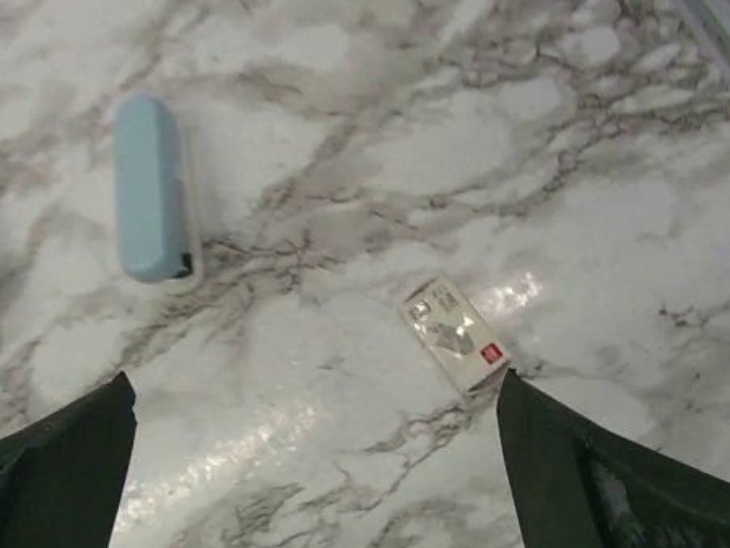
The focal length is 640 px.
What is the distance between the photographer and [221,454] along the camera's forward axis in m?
0.34

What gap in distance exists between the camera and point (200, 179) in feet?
1.22

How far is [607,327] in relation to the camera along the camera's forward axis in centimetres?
32.3

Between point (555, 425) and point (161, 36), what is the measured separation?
36.7 cm

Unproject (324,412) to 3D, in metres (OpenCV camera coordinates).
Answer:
(-0.022, 0.074, 0.338)

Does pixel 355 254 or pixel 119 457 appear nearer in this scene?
pixel 119 457

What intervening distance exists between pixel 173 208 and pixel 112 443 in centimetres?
21.4

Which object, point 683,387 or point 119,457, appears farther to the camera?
point 683,387

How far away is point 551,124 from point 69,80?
0.29 meters

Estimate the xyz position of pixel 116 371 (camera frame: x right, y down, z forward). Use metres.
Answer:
(-0.144, 0.056, 0.360)

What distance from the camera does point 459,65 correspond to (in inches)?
14.19

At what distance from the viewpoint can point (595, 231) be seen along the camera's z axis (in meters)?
0.33

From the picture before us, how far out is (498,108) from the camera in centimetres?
35.2

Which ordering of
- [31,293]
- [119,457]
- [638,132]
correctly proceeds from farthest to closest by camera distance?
[31,293]
[638,132]
[119,457]

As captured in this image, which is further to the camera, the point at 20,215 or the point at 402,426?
the point at 20,215

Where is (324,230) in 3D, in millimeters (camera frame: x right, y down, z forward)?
(-23, -24, 356)

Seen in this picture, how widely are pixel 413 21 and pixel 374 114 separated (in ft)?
0.19

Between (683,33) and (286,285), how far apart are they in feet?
0.81

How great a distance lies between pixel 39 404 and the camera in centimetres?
36.5

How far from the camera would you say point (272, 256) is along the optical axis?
0.36 m

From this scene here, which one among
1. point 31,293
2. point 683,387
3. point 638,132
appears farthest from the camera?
point 31,293

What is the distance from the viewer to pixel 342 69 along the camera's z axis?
1.218ft

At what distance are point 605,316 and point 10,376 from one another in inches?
13.36
